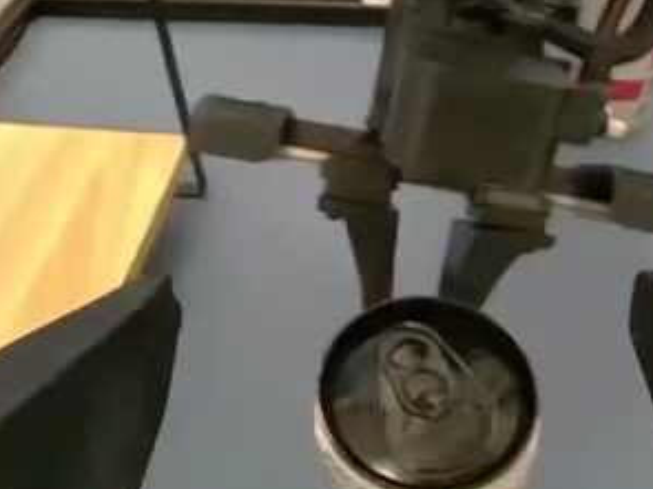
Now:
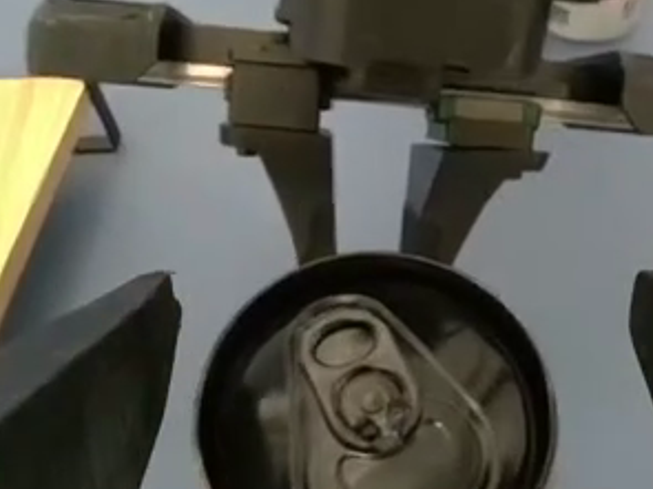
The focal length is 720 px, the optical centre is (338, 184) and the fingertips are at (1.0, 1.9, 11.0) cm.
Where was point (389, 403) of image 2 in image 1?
[436, 391]
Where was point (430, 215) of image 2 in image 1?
[466, 273]
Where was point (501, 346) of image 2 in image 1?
[511, 370]
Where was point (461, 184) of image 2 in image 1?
[490, 254]
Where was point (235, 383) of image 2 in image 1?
[338, 371]
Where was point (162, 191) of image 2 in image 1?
[243, 232]
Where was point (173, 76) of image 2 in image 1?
[281, 155]
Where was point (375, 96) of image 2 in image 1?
[430, 183]
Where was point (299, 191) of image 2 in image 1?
[370, 247]
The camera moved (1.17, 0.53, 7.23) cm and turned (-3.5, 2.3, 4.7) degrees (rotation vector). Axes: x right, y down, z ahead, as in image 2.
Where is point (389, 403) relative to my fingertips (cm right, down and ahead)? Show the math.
Same point in image 1: (436, 391)
Lens distortion: small
With the camera's turn undone = (436, 391) rotated by (3.5, -2.3, -4.7) degrees = (420, 336)
Disparity in y = 336 - 403 = -67 px
Pixels from centre = 336 - 184 = 152 px
Depth = (focal length · move down - pixels from centre · move ahead) / disparity = (720 · 0.53 - 152 · 7.23) / (-67) = (381.6 - 1098.96) / (-67) = -717.36 / (-67) = 10.7 cm
Right of the camera = (x - centre x) · depth / focal length = (389 - 338) · 10.7 / 720 = 0.8 cm
Down from the camera = (y - centre y) · depth / focal length = (403 - 184) · 10.7 / 720 = 3.3 cm
Offset = (right, down, depth) - fingertips = (0.8, 3.3, 10.7) - (1.0, 1.9, 11.0) = (-0.2, 1.4, -0.3) cm
Would closing now pinch that exact spot? maybe
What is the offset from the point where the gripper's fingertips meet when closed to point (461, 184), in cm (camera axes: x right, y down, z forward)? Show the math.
Same point in image 1: (490, 254)
Lens distortion: small
With the camera's turn undone = (490, 254) rotated by (3.5, -2.3, -4.7) degrees = (463, 198)
Disparity in y = 198 - 184 = 14 px
Pixels from centre = 198 - 184 = 14 px
Depth = (focal length · move down - pixels from centre · move ahead) / disparity = (720 · 0.53 - 14 · 7.23) / 14 = (381.6 - 101.22) / 14 = 280.38 / 14 = 20.0 cm
Right of the camera = (x - centre x) · depth / focal length = (461 - 338) · 20.0 / 720 = 3.4 cm
Down from the camera = (y - centre y) · depth / focal length = (184 - 184) · 20.0 / 720 = 0.0 cm
Offset = (right, down, depth) - fingertips = (3.4, 0.0, 20.0) - (1.0, 1.9, 11.0) = (2.4, -1.9, 9.0) cm
Would closing now pinch that exact spot? no
